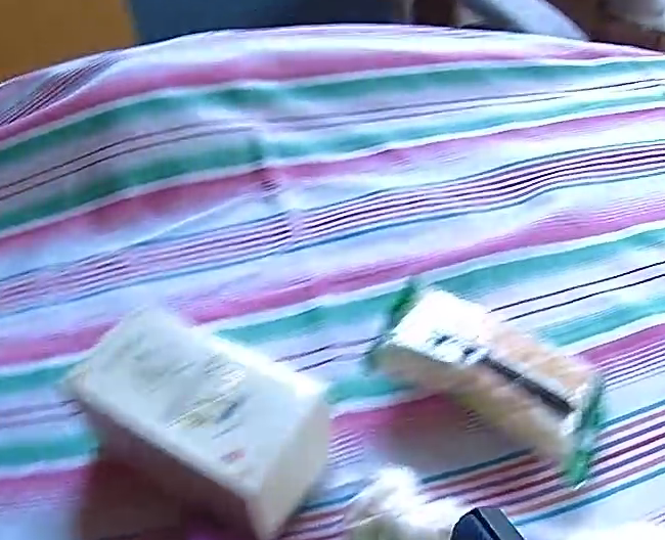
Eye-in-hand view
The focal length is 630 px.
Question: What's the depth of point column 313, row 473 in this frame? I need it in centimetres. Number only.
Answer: 23.9

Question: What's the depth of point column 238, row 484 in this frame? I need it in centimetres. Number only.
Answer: 19.8

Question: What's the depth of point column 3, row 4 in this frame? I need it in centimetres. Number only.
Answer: 74.0

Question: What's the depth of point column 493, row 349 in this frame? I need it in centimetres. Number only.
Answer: 25.9

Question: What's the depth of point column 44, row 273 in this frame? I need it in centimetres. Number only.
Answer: 34.6

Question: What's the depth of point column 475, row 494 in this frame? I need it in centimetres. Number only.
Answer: 24.1

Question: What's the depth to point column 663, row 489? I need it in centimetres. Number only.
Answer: 23.4

